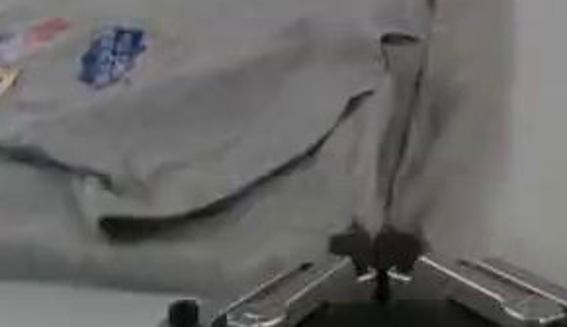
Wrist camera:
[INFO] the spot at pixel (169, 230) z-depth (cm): 27.4
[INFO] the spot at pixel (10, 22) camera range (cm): 43.8
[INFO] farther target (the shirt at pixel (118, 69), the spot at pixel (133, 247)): shirt at pixel (118, 69)
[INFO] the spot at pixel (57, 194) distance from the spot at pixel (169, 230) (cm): 6.2
